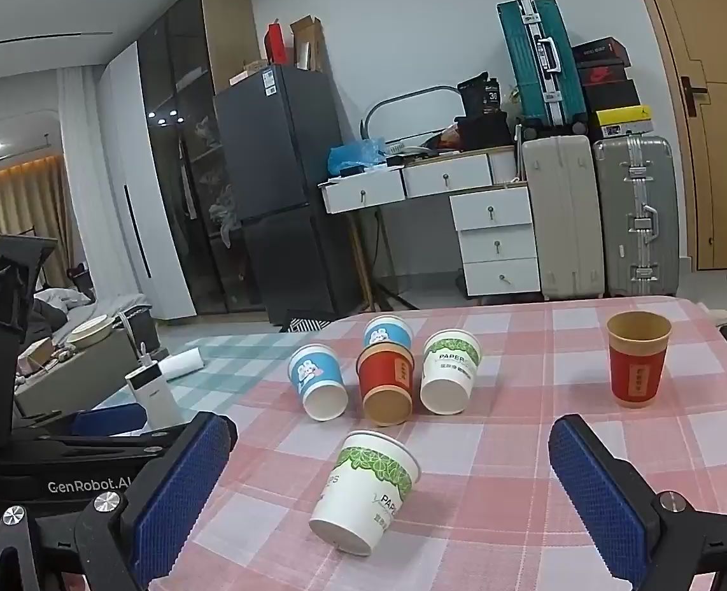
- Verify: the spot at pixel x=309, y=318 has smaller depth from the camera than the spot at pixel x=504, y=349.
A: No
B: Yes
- A
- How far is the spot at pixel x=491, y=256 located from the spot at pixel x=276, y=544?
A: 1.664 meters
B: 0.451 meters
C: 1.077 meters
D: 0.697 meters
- A
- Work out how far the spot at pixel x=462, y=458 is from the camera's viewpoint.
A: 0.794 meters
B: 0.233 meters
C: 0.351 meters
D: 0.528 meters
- C
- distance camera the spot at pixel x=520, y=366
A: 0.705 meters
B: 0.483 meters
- B
